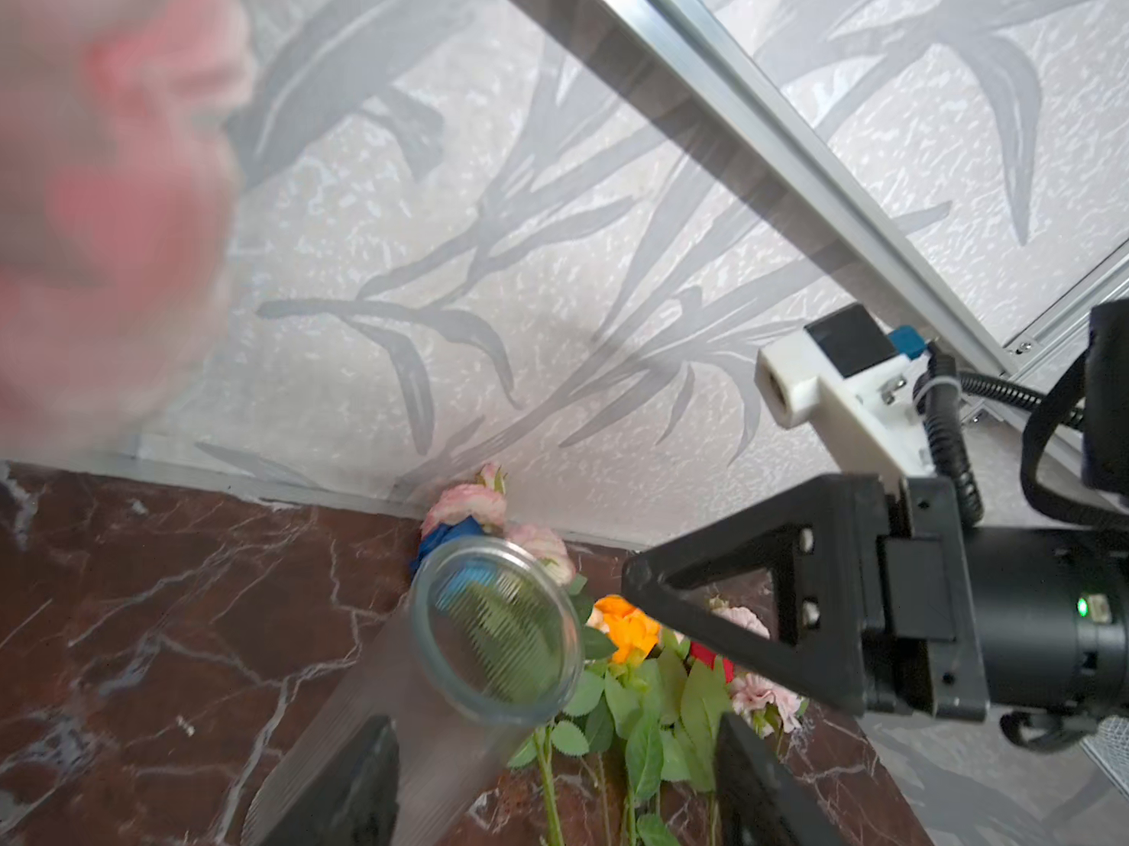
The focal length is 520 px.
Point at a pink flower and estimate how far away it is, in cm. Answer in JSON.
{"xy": [463, 501], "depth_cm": 43.7}
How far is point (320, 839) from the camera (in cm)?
6.6
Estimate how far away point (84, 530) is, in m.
0.31
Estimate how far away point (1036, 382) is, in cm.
61.6
